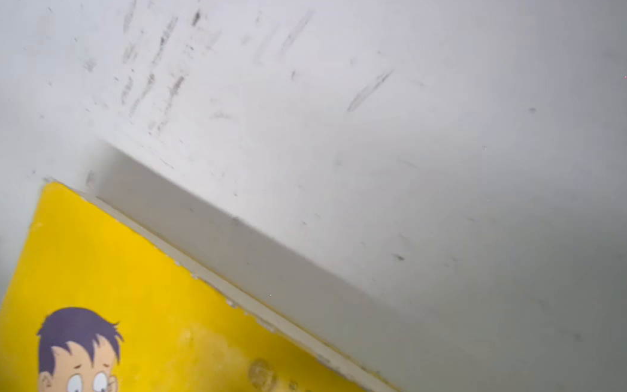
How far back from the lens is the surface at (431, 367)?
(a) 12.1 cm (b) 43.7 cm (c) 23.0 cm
(a)
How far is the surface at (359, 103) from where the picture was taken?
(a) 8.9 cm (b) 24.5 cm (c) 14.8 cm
(c)
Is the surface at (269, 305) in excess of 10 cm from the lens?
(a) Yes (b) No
(a)
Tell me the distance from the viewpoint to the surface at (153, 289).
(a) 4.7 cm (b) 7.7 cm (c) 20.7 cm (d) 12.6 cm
(d)
